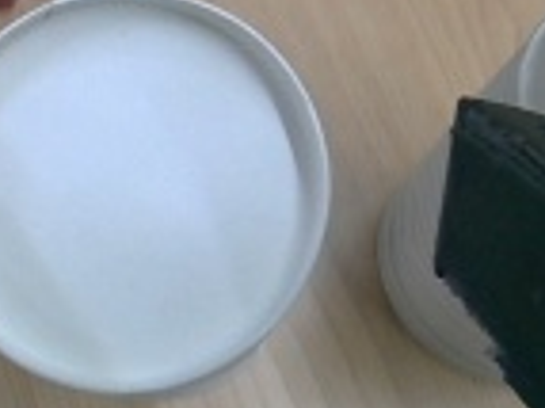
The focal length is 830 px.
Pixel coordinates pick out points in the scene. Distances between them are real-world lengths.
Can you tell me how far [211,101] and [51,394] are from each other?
0.144 meters

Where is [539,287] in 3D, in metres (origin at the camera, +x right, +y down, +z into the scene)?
(0.025, 0.008, 0.091)

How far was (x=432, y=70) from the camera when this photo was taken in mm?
309

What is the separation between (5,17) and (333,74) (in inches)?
4.68

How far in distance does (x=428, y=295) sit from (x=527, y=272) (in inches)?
6.34

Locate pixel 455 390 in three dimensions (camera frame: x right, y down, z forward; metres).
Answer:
(0.051, 0.053, 0.267)

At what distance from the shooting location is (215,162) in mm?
131

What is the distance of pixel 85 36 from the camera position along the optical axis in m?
0.125

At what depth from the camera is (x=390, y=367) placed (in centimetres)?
26.6

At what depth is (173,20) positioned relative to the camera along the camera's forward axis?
0.128 meters

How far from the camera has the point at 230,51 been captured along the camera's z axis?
130mm

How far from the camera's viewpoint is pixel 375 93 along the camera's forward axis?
0.987 feet

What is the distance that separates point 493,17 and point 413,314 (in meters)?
0.124

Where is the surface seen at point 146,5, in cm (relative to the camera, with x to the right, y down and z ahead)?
(-1.9, -3.1, 12.7)

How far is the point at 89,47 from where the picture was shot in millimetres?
125

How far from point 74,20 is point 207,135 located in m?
0.028

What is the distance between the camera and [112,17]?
0.126 m
